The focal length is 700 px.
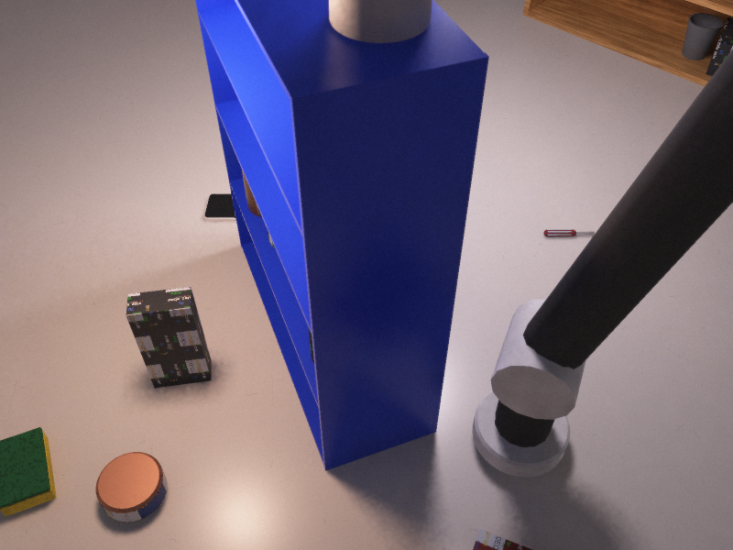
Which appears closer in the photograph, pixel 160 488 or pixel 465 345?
pixel 160 488

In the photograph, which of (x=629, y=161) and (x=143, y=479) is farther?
(x=629, y=161)

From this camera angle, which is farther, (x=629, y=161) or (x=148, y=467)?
(x=629, y=161)

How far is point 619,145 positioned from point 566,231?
0.315 m

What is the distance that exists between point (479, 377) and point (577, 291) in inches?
14.51

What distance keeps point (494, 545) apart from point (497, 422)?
0.159m

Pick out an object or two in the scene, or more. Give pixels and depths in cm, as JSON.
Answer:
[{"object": "can", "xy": [131, 487], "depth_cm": 90.3}, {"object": "screwdriver", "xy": [563, 233], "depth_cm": 125.7}, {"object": "box", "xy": [169, 336], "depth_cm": 96.7}]

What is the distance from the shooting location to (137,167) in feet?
4.594

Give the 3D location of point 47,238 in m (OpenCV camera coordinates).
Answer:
(-0.572, -0.065, 1.262)

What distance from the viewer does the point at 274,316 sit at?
3.712 feet

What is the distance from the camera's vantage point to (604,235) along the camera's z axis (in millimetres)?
677

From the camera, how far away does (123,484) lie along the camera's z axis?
2.971 feet

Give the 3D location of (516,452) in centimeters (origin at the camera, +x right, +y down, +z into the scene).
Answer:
(19.9, 23.6, 93.6)

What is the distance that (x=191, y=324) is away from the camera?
0.954m

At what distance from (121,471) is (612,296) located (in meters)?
0.649

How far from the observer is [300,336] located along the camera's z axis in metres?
0.921

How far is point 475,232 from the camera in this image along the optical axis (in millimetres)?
1273

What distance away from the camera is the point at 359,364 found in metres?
0.807
